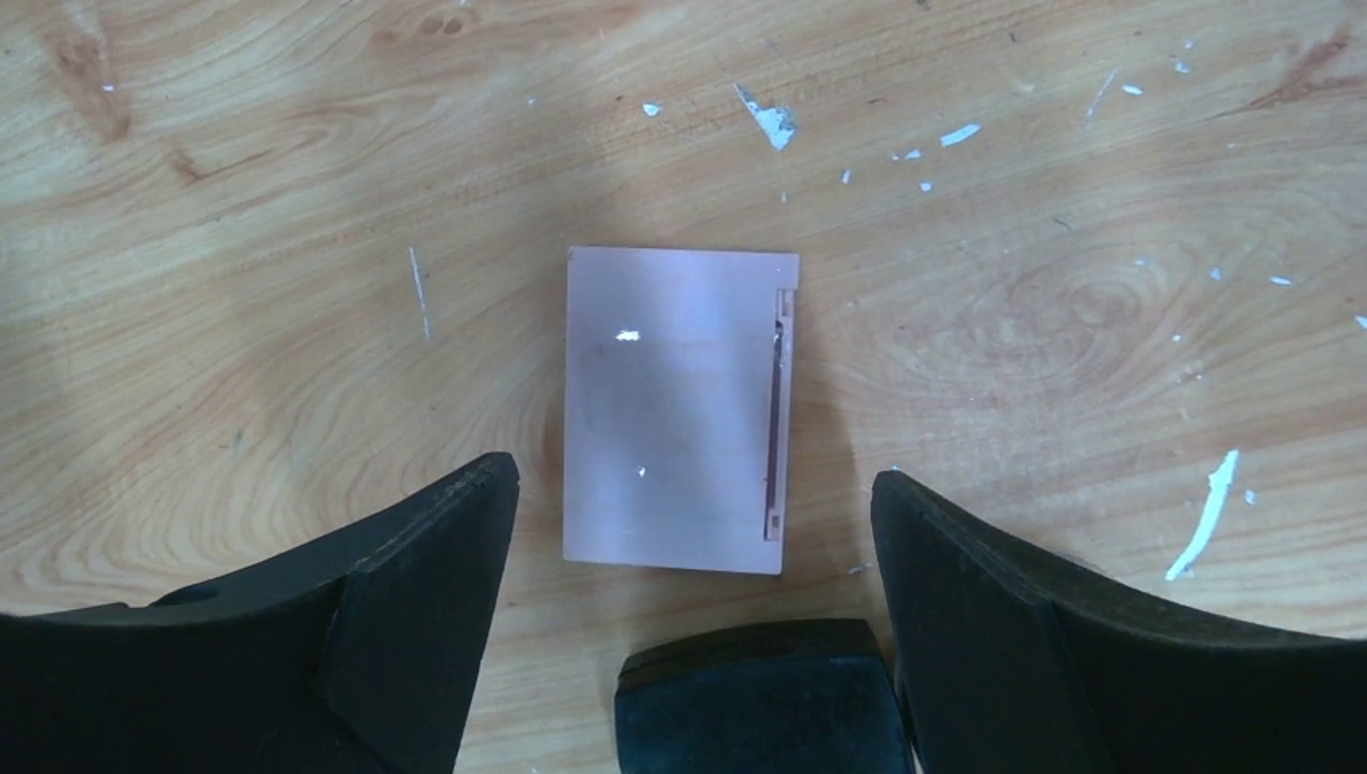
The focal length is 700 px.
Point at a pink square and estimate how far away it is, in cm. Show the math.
Position in the image: (681, 313)
Edges: (667, 566), (684, 251)
Apparent size = sqrt((684 - 667)^2 + (566 - 251)^2) = 315 px
Real size ≈ 7.2 cm
Depth = focal length * real size / apparent size = 700 * 7.2 / 315 = 16.0 cm
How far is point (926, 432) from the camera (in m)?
0.165
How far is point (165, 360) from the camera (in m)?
0.177
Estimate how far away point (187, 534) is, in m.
0.183
